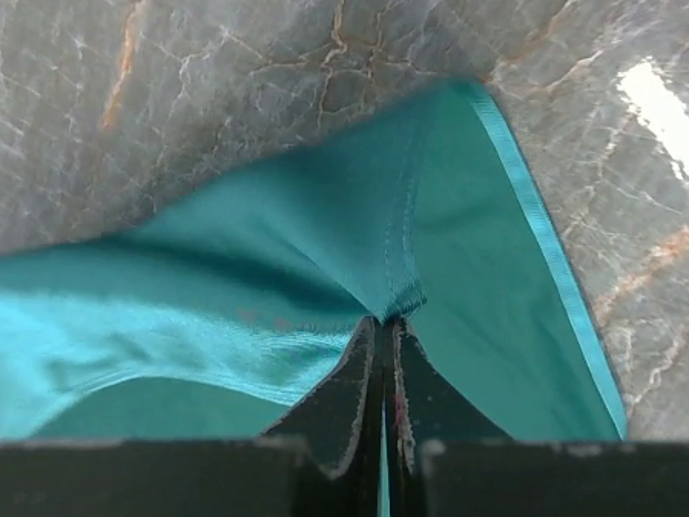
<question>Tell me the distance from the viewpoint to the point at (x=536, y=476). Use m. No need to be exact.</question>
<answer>0.03 m</answer>
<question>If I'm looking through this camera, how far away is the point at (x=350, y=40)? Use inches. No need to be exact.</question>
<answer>10 in</answer>
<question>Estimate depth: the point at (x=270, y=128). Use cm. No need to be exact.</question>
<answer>28 cm</answer>
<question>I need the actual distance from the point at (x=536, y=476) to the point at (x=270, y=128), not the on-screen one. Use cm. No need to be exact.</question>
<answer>26 cm</answer>
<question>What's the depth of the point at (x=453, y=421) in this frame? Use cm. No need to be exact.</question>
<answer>8 cm</answer>
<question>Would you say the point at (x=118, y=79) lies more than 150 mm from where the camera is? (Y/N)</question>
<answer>Y</answer>
